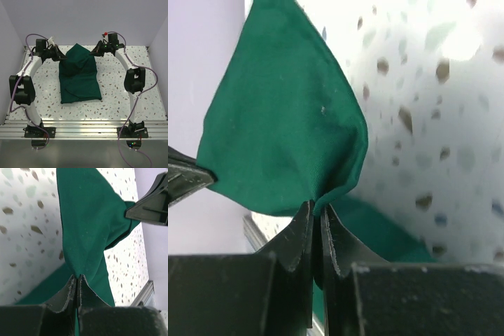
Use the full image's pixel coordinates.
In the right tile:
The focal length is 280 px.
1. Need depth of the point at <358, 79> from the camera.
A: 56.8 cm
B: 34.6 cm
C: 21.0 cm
B
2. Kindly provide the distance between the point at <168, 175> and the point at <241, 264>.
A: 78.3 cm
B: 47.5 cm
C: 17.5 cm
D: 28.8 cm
D
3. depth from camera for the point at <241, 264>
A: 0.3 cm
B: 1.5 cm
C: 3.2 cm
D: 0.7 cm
C
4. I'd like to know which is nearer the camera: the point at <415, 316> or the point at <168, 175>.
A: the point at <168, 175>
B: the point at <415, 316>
B
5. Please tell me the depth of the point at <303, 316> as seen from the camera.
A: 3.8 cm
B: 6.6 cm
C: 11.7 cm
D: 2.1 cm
B
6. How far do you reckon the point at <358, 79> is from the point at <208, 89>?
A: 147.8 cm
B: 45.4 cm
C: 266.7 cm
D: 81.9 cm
B
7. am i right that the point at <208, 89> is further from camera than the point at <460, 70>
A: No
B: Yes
B
